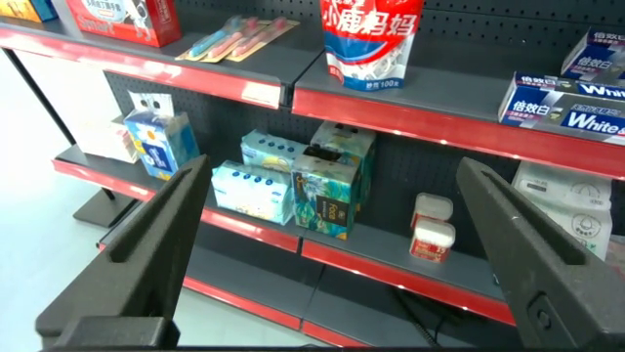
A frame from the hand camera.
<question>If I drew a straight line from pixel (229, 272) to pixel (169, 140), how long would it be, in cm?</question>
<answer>Estimated: 50.2 centimeters.</answer>
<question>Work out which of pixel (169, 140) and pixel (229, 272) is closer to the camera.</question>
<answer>Looks like pixel (169, 140).</answer>
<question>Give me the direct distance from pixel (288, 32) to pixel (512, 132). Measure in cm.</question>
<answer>Straight line: 46.5 centimeters.</answer>
